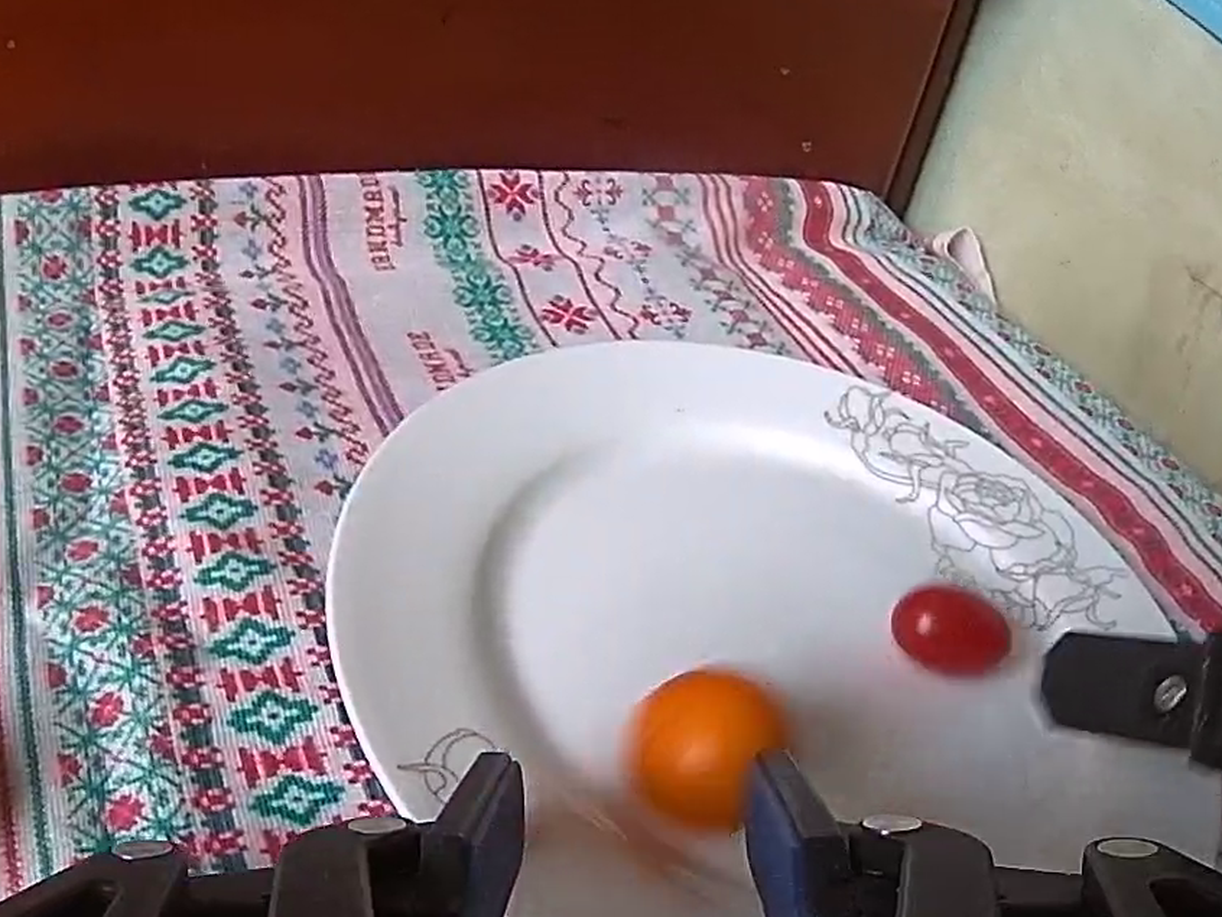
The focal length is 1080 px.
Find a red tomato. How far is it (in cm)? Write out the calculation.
Location: (945, 628)
Edges: (897, 604), (1005, 658)
Apparent span = √((1005 - 897)² + (658 - 604)²) = 121 px
True span ≈ 2.8 cm
Distance from the camera = focal length × true span / apparent span = 1080 × 2.8 / 121 = 25.0 cm
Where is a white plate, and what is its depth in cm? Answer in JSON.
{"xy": [592, 523], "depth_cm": 25.0}
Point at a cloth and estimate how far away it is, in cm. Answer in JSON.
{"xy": [6, 478], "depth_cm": 21.6}
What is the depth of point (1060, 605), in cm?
26.2
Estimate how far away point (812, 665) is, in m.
0.233
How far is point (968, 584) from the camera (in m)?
0.269
